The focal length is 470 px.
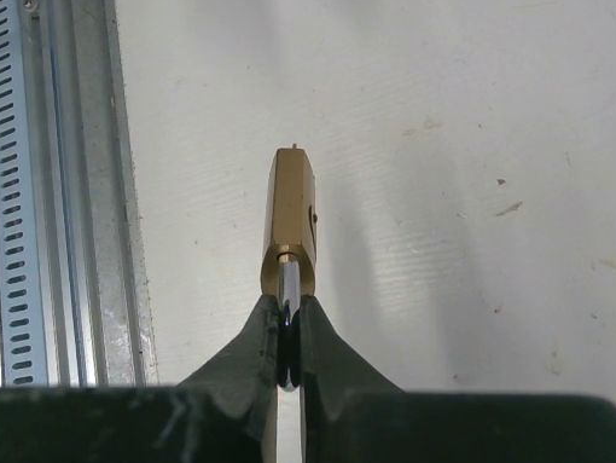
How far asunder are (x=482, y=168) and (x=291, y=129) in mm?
119

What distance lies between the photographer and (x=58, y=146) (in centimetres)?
35.2

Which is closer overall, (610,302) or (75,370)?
(610,302)

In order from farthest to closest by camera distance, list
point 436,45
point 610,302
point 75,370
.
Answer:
point 75,370 > point 436,45 > point 610,302

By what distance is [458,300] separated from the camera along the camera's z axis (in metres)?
0.264

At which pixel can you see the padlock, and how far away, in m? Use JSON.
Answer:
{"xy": [292, 218], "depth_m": 0.141}

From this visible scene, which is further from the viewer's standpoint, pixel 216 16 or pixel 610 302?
pixel 216 16

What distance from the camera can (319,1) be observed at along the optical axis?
0.317 metres

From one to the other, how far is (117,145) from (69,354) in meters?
0.152

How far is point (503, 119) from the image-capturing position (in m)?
0.275

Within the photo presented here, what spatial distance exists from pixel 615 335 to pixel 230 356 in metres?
0.231

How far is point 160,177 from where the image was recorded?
324mm

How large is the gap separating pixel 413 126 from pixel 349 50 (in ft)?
0.220

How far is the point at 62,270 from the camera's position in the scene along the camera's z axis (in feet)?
1.093

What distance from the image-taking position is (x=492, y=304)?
25.9 centimetres

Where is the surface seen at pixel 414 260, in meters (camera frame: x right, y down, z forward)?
(0.062, 0.017, 0.273)

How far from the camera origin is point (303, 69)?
311mm

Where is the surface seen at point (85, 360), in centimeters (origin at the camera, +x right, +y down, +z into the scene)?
(-15.5, 9.0, 31.7)
